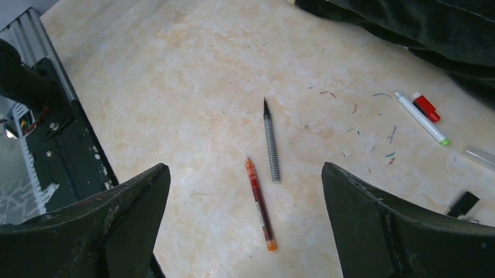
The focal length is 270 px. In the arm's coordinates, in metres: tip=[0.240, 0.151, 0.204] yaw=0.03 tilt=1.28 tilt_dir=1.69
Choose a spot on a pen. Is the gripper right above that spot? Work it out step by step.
Pen: pixel (257, 194)
Where the gripper would land: (289, 209)
Error right in the image: about -0.038 m
Error up in the image: about 0.018 m
Image right, in the arm's axes = (cos(yaw), sin(yaw)) = (cos(0.03), sin(0.03)) = (1.000, 0.030)
Image up, in the arm's axes = (-sin(yaw), cos(yaw)) = (-0.030, 1.000)
Move = error right * image right + error up * image up = -0.038 * (1.000, 0.030) + 0.018 * (-0.030, 1.000) = (-0.039, 0.017) m
Goal = tip + move = (0.240, 0.151) + (-0.039, 0.017) = (0.201, 0.168) m
Distance to move = sqrt((-0.039)^2 + 0.017^2) = 0.043 m
Lined up (within 0.02 m)? 0.043 >= 0.02, so no
